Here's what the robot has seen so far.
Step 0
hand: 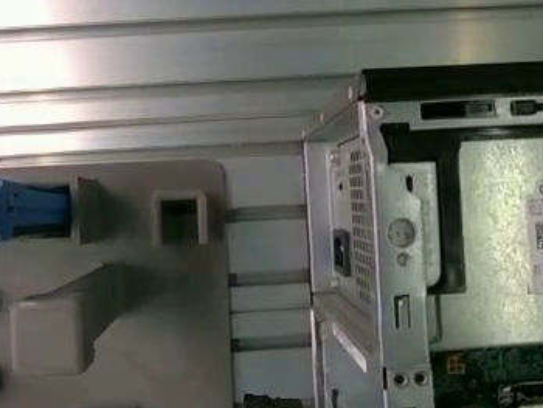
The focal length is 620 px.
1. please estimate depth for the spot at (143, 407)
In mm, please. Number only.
370
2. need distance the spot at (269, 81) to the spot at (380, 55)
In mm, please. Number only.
72
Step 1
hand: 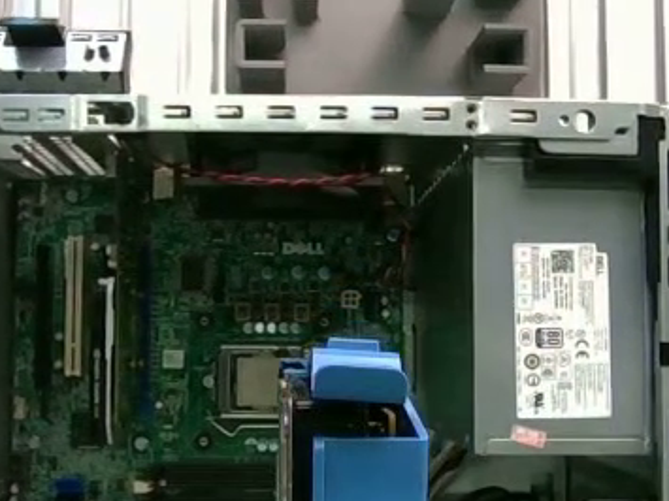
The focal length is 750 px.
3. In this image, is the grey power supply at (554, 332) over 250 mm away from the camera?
yes
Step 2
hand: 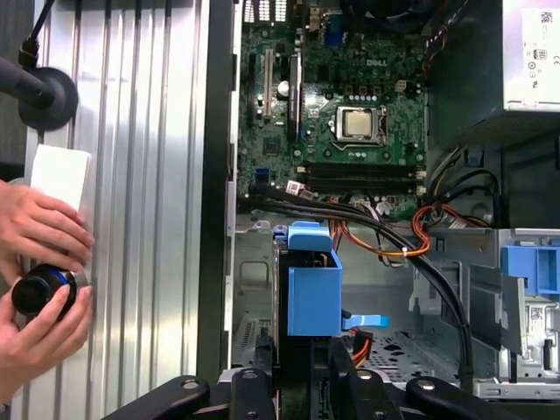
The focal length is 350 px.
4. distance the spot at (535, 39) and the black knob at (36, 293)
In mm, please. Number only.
571
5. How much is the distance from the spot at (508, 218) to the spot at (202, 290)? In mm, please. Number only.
388
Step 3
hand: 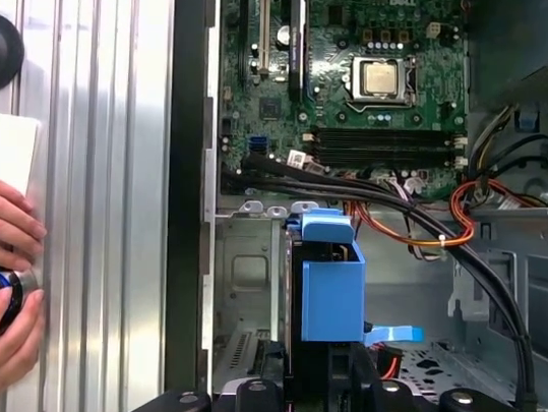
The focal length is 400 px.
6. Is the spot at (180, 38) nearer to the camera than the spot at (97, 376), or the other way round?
spot at (180, 38)
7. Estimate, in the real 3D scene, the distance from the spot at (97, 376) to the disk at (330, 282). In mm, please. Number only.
379
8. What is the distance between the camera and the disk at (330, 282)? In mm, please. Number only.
124
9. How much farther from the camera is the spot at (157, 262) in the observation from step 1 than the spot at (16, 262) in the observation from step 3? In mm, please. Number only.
65
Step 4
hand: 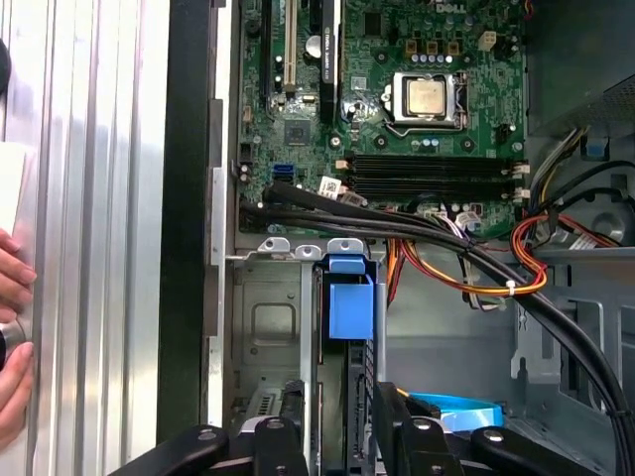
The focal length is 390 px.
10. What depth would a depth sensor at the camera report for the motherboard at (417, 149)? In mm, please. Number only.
332
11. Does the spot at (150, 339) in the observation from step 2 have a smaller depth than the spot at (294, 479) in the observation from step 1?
no
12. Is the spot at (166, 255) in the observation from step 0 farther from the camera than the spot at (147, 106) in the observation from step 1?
yes
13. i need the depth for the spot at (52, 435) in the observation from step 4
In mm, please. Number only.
334
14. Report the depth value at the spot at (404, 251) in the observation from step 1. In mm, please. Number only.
476
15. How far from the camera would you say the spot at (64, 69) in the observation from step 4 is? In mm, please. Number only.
347
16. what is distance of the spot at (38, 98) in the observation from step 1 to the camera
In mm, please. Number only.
315
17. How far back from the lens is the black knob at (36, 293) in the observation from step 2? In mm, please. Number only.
393
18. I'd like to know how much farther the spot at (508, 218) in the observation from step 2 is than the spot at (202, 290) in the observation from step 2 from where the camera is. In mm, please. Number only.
160
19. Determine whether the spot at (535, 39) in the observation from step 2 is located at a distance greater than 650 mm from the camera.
no
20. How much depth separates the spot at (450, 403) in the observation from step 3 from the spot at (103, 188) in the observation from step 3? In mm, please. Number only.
317
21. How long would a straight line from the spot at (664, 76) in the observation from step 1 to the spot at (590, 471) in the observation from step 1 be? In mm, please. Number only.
271
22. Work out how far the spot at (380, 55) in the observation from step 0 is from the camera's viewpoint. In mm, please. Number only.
387
